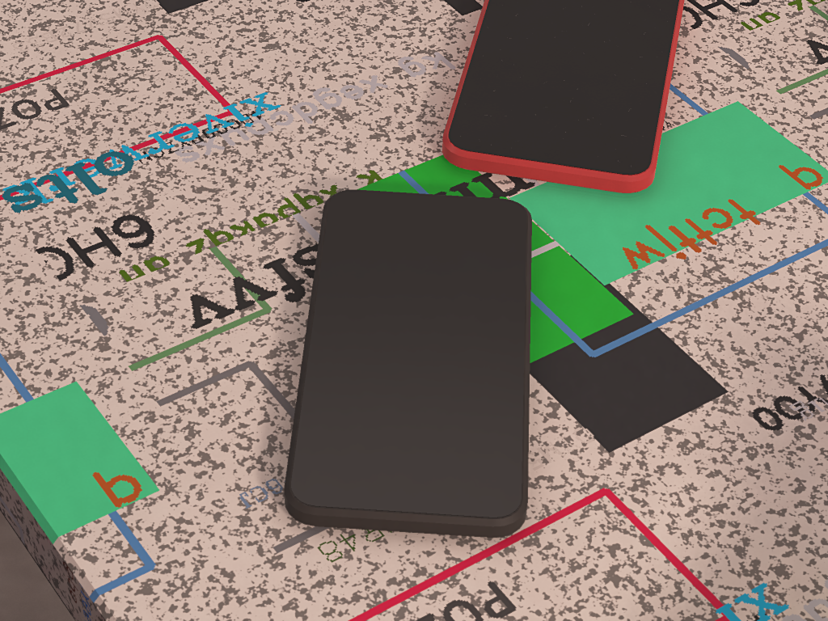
Q: depth of the phone located at [416, 367]
A rough figure will do.
A: around 59 centimetres
Q: depth of the surface at [321, 54]
A rough figure will do.
A: around 73 centimetres
Q: depth of the surface at [24, 417]
A rough figure will do.
A: around 58 centimetres
Q: depth of the surface at [356, 91]
A rough figure will do.
A: around 71 centimetres
Q: depth of the surface at [95, 515]
A rough figure will do.
A: around 55 centimetres
Q: depth of the surface at [482, 319]
A rough figure will do.
A: around 61 centimetres
Q: How far does the camera sit from the surface at [601, 98]? A rough figure will do.
A: around 70 centimetres
